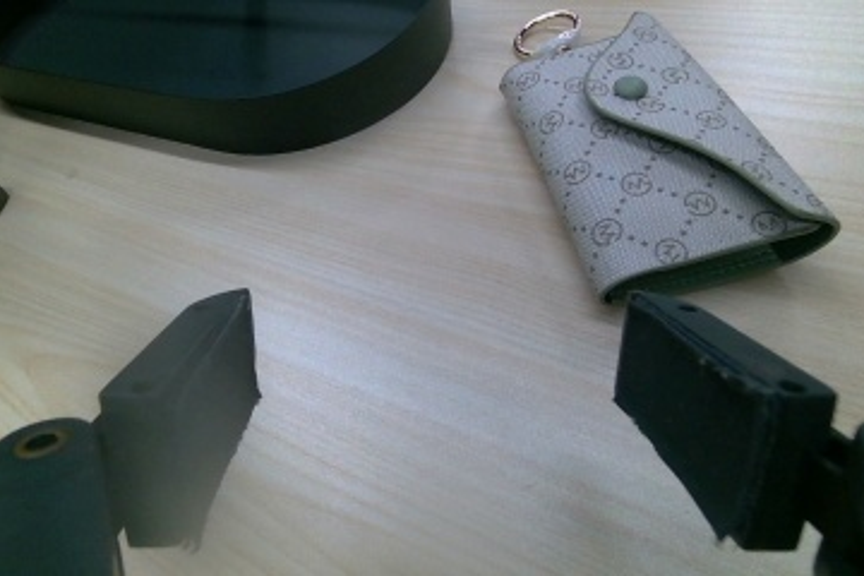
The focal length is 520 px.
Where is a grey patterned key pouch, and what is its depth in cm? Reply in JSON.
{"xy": [690, 210], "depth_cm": 14.9}
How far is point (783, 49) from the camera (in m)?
0.204
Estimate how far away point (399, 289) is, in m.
0.176
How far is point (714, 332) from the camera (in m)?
0.078
